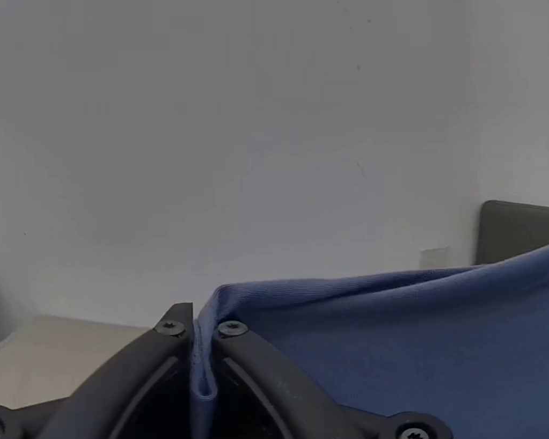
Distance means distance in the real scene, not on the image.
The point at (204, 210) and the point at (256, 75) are 0.528 meters apart.
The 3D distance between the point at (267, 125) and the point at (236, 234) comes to 0.407 meters.
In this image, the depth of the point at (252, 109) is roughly 1.037 meters.
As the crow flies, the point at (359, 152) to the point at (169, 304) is 0.928 meters.
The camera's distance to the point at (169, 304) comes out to 1.119 meters.
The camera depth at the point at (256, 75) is 1.017 meters.
